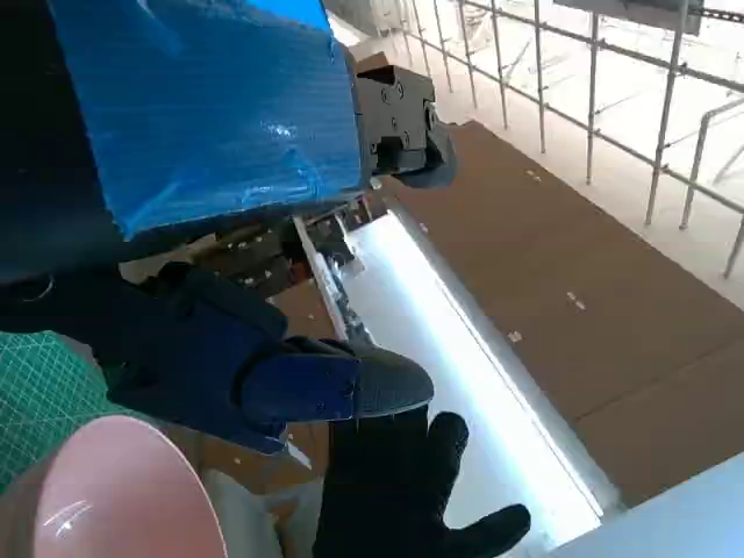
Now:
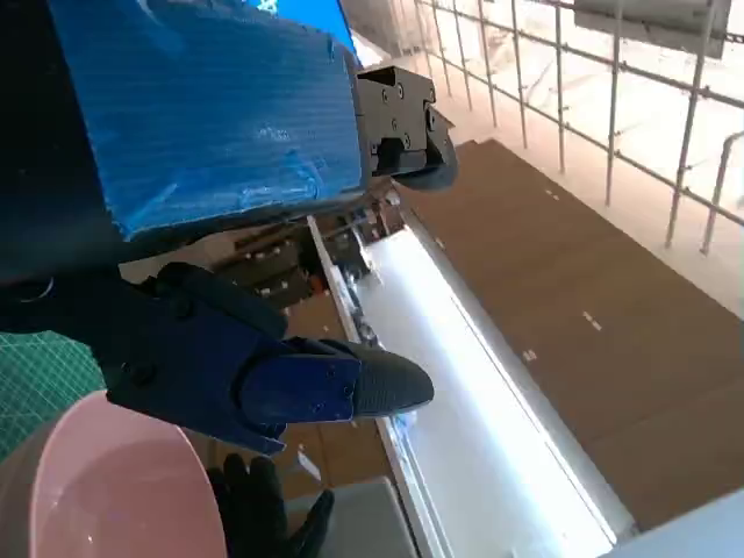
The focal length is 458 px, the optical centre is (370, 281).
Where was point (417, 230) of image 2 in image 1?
[401, 216]
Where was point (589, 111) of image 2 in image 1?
[569, 90]
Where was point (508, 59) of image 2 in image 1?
[486, 39]
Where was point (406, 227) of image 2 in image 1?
[389, 212]
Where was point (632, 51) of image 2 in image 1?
[610, 29]
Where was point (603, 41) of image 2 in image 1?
[582, 19]
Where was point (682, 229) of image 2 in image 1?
[662, 206]
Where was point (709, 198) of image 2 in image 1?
[687, 175]
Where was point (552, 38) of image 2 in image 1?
[531, 17]
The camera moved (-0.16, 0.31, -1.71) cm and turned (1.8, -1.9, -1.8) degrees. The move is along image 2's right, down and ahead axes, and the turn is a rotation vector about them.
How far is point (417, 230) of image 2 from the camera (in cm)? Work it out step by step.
Match in image 1: (401, 216)
Lens distortion: small
With the camera's turn undone = (401, 216) rotated by (-1.8, 1.9, 1.8) degrees = (418, 232)
Shift in y = 232 - 230 = 2 px, too small to triangulate
Depth ≈ 286.4 cm
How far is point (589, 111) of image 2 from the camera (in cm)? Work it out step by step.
Match in image 1: (569, 90)
Lens distortion: small
With the camera's turn undone = (569, 90) rotated by (-1.8, 1.9, 1.8) degrees = (590, 110)
Shift in x = 590 - 589 = 1 px, too small to triangulate
Depth ≈ 298.7 cm
